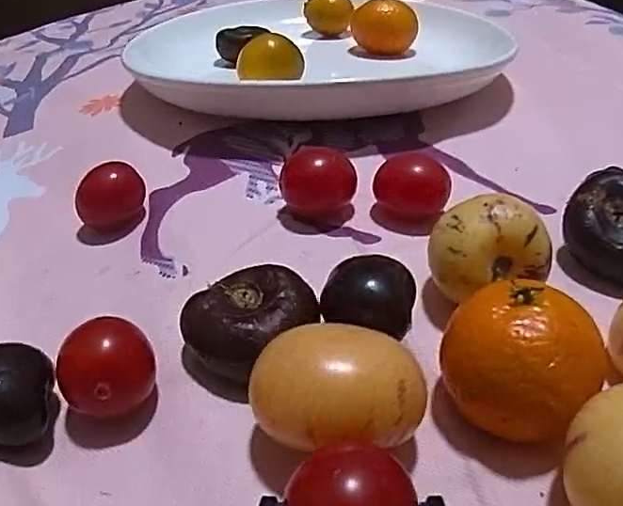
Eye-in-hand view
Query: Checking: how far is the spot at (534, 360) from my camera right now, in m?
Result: 0.131 metres
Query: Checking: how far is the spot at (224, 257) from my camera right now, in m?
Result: 0.223 metres
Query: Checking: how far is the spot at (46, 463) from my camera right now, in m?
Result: 0.149 metres
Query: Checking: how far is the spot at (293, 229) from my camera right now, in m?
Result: 0.237 metres
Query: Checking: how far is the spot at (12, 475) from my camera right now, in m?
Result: 0.143 metres
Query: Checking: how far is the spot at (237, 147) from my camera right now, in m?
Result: 0.302 metres
